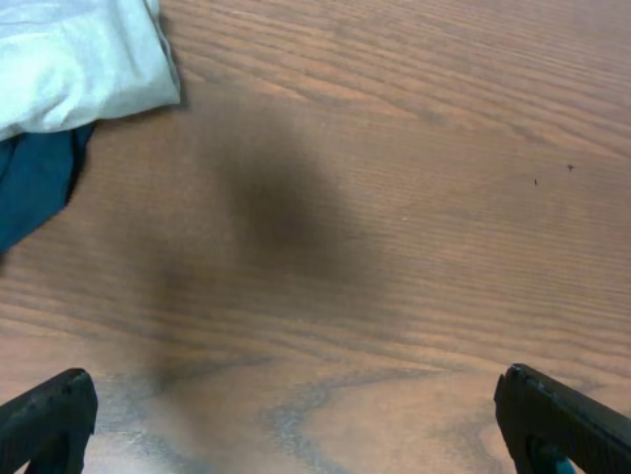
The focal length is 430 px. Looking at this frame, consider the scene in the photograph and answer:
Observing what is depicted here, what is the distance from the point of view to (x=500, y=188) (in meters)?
0.321

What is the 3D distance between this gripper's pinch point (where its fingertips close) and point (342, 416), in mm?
165

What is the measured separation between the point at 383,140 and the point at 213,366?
19.3 cm

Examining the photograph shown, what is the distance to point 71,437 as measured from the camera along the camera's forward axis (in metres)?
0.083

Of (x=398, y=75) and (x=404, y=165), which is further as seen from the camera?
(x=398, y=75)

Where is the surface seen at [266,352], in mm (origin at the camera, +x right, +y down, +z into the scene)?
(-29, 67, 246)

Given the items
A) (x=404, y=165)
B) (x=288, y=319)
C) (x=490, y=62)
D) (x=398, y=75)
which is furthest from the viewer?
(x=490, y=62)

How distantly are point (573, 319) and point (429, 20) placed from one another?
0.854ft

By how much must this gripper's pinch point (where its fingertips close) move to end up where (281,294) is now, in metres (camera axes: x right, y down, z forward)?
(-0.016, 0.001, 0.164)

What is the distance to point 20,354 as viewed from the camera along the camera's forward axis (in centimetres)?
21.7

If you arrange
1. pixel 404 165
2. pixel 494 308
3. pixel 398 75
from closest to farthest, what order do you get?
pixel 494 308 → pixel 404 165 → pixel 398 75

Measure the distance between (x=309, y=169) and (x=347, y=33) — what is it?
0.128 metres

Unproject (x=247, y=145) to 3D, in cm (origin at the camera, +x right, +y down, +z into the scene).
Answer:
(-4.6, -6.2, 28.7)

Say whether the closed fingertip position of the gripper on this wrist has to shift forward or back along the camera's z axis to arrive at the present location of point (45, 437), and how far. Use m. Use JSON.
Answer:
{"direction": "back", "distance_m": 0.020}

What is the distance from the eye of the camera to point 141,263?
0.246 metres

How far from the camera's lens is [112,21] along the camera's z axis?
21.6 centimetres

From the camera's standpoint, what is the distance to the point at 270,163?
0.286 metres

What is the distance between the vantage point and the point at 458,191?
312mm

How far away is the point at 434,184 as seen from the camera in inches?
12.17

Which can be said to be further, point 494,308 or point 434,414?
point 494,308

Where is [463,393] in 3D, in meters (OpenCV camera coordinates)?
(0.090, 0.095, 0.264)

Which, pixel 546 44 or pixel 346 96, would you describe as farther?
pixel 546 44

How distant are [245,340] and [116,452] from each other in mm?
86

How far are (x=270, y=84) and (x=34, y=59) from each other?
0.494 ft

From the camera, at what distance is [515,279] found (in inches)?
11.74

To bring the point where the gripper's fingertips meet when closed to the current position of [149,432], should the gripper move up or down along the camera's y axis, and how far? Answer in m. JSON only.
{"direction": "down", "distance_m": 0.069}

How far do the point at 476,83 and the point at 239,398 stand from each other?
297 mm
